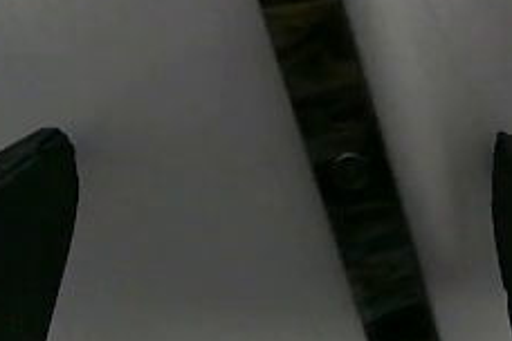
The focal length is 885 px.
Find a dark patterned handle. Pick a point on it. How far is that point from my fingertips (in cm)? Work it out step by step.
Where the fingertips would meet: pixel (279, 152), depth ≈ 14.9 cm
Dark patterned handle: pixel (333, 124), depth ≈ 14.5 cm
Ahead = object depth - fingertip depth = 14.5 - 14.9 = -0.4 cm
Right of the fingertips ≈ 0.9 cm
Down from the fingertips ≈ -0.5 cm
Total distance = √(ahead² + right² + down²) = √((-0.4)² + 0.9² + (-0.5)²) = 1.1 cm
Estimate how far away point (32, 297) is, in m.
0.128
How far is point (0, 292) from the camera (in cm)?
11.6
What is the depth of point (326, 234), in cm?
15.6
